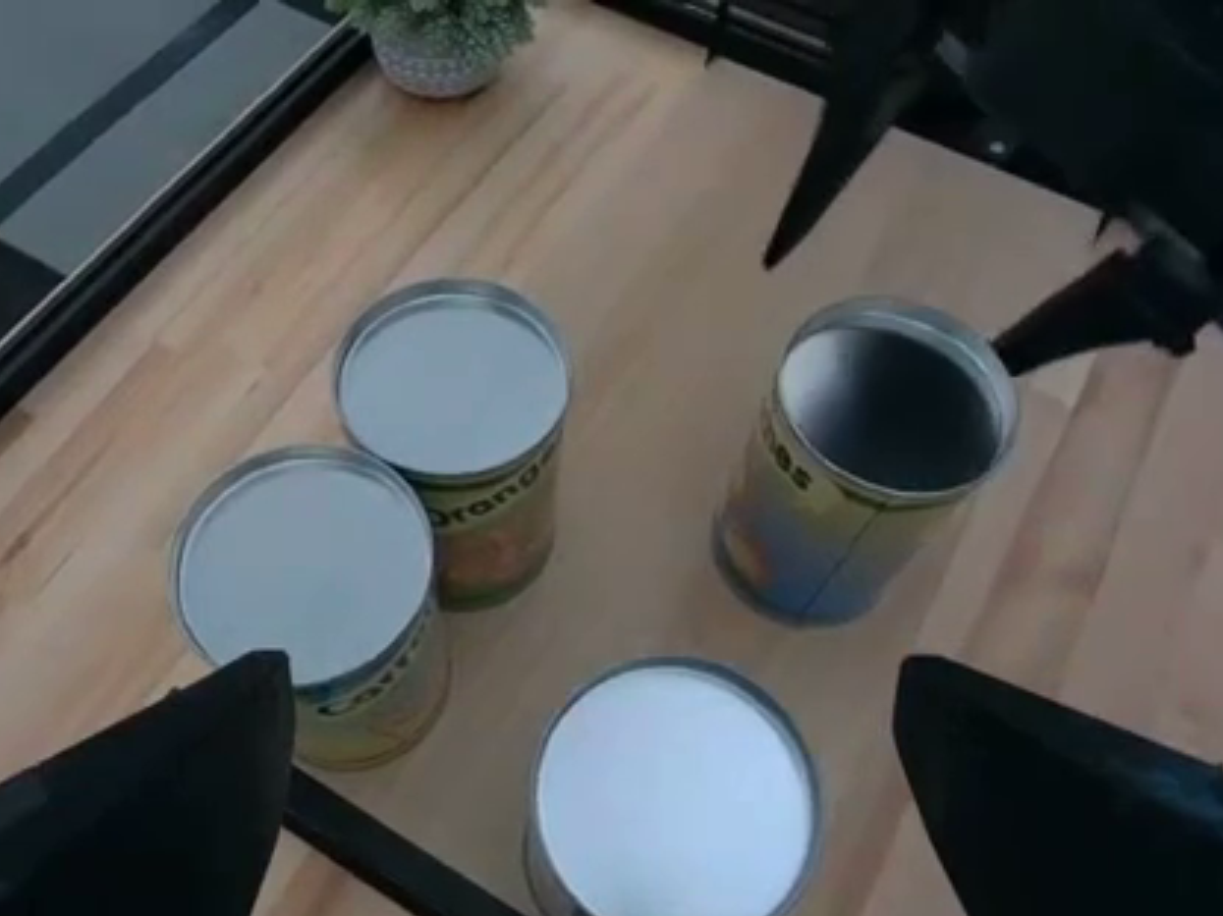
Prompt: Looking at this picture, how long is the small can at pixel [449, 363]?
Response: 10.1 cm

Prompt: How much jaw opening does the small can at pixel [449, 363] require?
Response: 5.4 cm

Prompt: Ignore everything else; how wide is the silver-topped can at pixel [882, 440]?
Response: 6.2 cm

Prompt: What's the overall length of the silver-topped can at pixel [882, 440]?
Response: 11.4 cm

